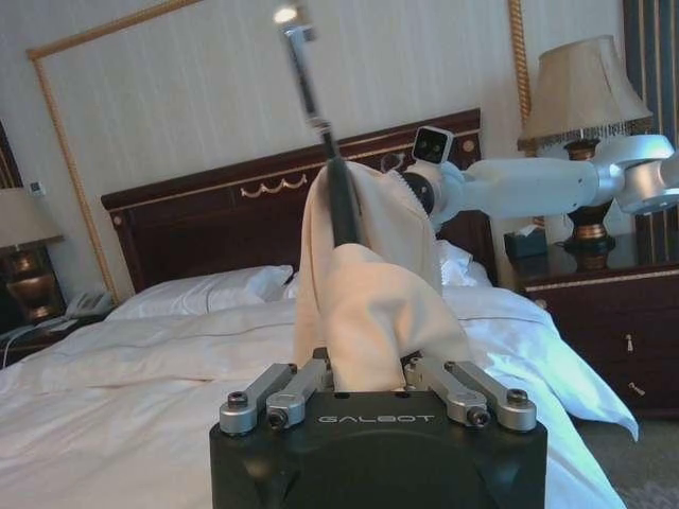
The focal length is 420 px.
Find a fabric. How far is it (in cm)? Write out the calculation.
Pixel: (256, 285)
Edges: (115, 309), (285, 281)
Size in the image = √((285 - 115)² + (309 - 281)²) = 172 px
Physical size ≈ 79.8 cm
Depth = focal length · physical size / size in the image = 420 · 79.8 / 172 = 194.9 cm
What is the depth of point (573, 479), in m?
0.537
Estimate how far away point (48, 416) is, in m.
1.075
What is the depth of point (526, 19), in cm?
166.7
